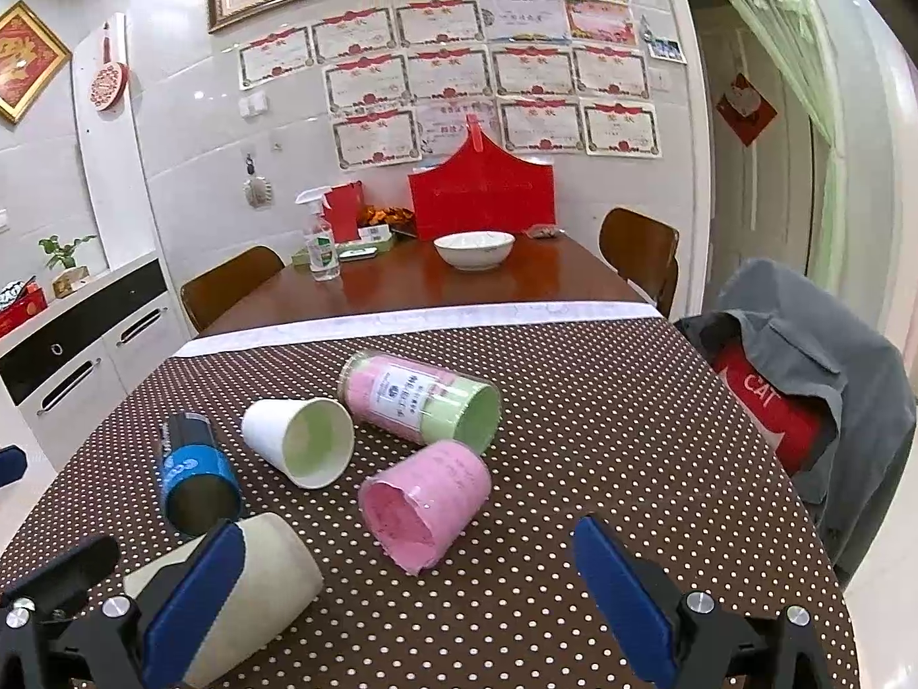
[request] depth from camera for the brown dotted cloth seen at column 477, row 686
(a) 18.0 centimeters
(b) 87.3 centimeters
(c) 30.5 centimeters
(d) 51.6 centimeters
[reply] a
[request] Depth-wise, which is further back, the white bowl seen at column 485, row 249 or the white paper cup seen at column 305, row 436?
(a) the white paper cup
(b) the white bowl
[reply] b
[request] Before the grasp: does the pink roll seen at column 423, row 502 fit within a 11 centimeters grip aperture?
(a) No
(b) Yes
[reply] b
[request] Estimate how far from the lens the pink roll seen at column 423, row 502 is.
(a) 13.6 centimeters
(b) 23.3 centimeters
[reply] b
